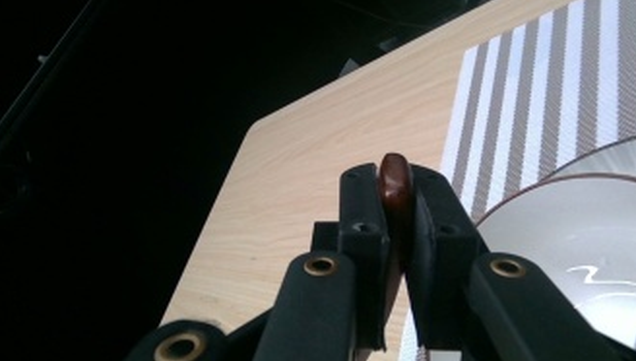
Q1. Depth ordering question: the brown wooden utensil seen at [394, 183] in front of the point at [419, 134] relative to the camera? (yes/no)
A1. Yes.

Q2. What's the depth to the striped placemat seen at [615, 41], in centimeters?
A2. Maybe 25cm.

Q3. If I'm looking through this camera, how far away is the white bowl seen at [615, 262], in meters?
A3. It's roughly 0.16m from the lens.

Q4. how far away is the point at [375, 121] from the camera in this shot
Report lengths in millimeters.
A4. Looks like 443mm.

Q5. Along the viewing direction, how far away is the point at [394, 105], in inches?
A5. Looks like 17in.

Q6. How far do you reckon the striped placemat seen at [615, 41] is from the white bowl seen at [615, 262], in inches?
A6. Around 7in.

